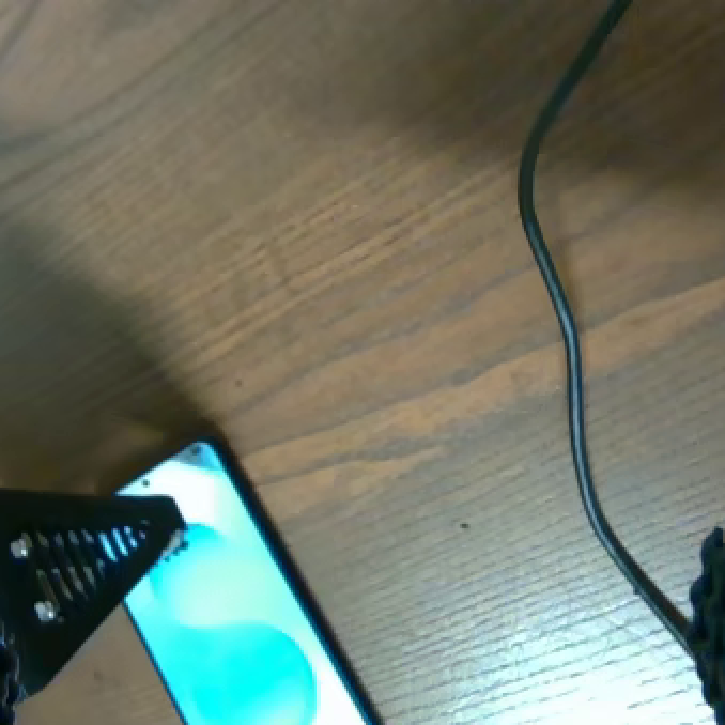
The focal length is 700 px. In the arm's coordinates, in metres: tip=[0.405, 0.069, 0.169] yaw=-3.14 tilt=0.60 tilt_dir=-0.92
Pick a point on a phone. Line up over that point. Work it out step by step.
Phone: at (270, 702)
Spot straight below the gripper: (510, 493)
Offset right in the image ≈ -0.098 m
Offset up in the image ≈ -0.092 m
Image right, in the arm's axes = (cos(yaw), sin(yaw)) = (cos(-3.14), sin(-3.14)) = (-1.000, -0.002)
Image up, in the arm's axes = (-sin(yaw), cos(yaw)) = (0.002, -1.000)
Move = offset right * image right + offset up * image up = -0.098 * (-1.000, -0.002) + (-0.092) * (0.002, -1.000) = (0.098, 0.092) m
Target = tip + move = (0.405, 0.069) + (0.098, 0.092) = (0.503, 0.161) m
Distance to move = sqrt(0.098^2 + 0.092^2) = 0.134 m
Lined up already (within 0.02 m)? 0.134 >= 0.02, so no
